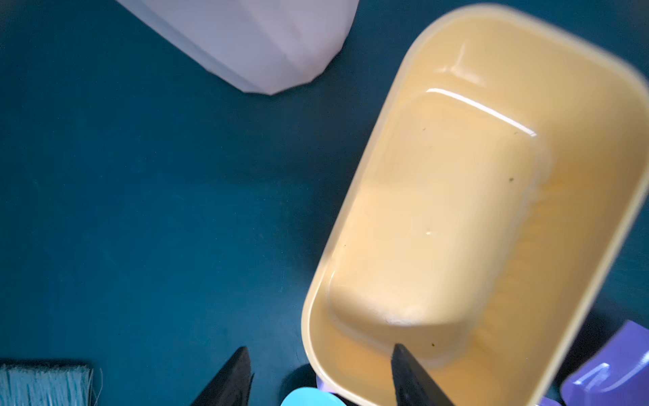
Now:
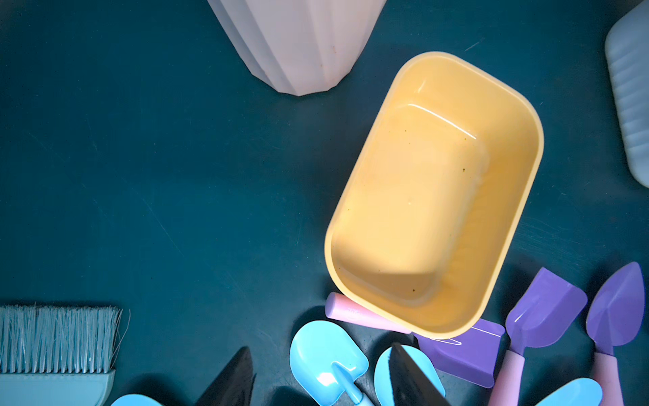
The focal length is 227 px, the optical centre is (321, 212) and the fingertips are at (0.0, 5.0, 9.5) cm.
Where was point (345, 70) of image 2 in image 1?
[333, 50]
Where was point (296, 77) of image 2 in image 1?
[257, 75]
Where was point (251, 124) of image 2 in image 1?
[214, 140]
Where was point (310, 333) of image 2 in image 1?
[299, 402]
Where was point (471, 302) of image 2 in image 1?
[518, 387]
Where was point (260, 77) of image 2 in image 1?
[217, 75]
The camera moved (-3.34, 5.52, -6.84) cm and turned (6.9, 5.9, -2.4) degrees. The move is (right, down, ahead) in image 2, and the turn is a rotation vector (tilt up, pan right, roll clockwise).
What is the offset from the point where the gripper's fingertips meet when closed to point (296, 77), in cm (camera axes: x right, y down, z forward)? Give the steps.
Same point in image 1: (257, 75)
Lens distortion: small
Without the rotation = (257, 75) rotated by (-6.9, -5.9, 2.4) degrees = (241, 103)
Parallax in x = 241 − 296 = -55 px
Pixels from centre = 241 − 321 = -80 px
Depth = (focal length × move right − pixels from centre × move ahead) / parallax = (227 × (-3.34) − (-80) × (-6.84)) / (-55) = (-758.18 − 547.2) / (-55) = -1305.38 / (-55) = 23.7 cm
Right of the camera ≈ -2.5 cm
Down from the camera ≈ -13.3 cm
From the fingertips = (right, down, depth) − fingertips = (-2.5, -13.3, 23.7) − (0.0, 5.0, 9.5) = (-2.5, -18.3, 14.2) cm
If I closed now, would that point be between the fingertips? no
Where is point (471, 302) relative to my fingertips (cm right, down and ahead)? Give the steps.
Same point in image 1: (518, 387)
Lens distortion: small
Without the rotation = (518, 387) rotated by (-6.9, -5.9, 2.4) degrees = (490, 426)
Parallax in y = 426 − 302 = 124 px
Pixels from centre = 426 − 212 = 214 px
Depth = (focal length × move down − pixels from centre × move ahead) / parallax = (227 × 5.52 − 214 × (-6.84)) / 124 = (1253.04 − (-1463.76)) / 124 = 2716.8 / 124 = 21.9 cm
Right of the camera ≈ 14.5 cm
Down from the camera ≈ 8.1 cm
From the fingertips = (right, down, depth) − fingertips = (14.5, 8.1, 21.9) − (0.0, 5.0, 9.5) = (14.5, 3.1, 12.4) cm
If I closed now, would that point be between the fingertips? no
